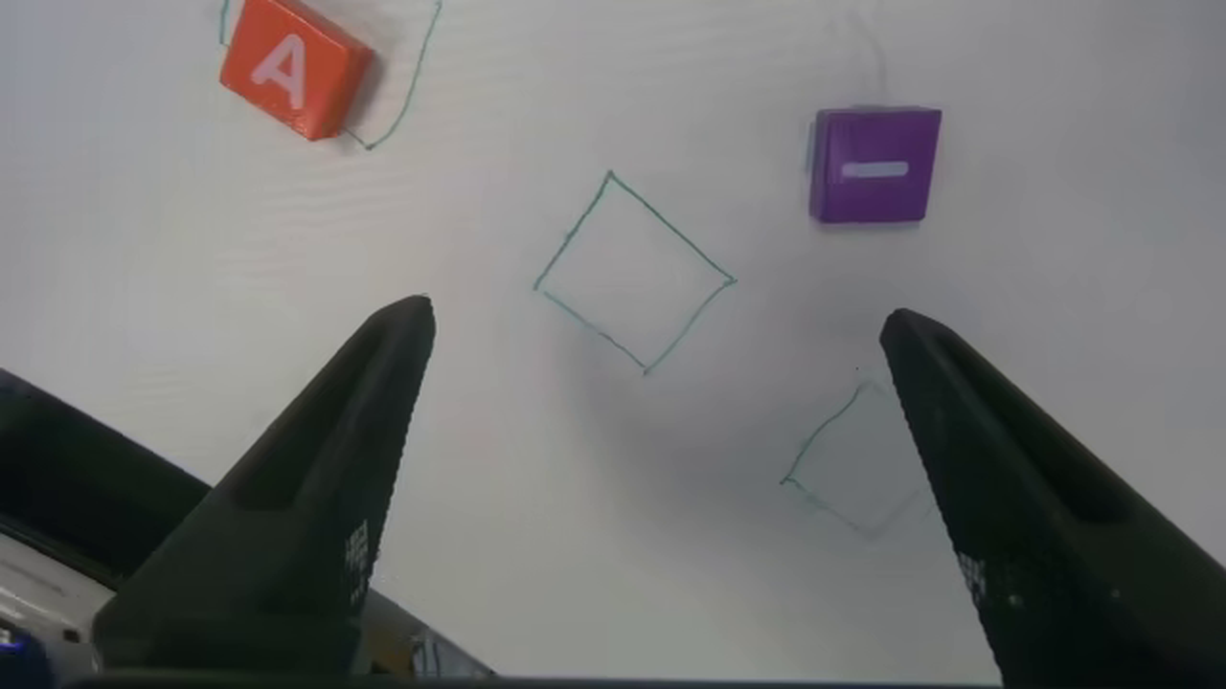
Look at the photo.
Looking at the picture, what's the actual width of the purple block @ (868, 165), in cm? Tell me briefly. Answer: 3.1 cm
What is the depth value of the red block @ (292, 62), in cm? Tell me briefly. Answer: Close to 16.9 cm.
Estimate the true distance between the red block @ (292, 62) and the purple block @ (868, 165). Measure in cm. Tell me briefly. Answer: 16.0 cm
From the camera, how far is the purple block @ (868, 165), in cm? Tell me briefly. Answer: Estimated at 16.8 cm.
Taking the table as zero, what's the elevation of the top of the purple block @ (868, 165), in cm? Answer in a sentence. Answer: It reaches 1.6 cm.
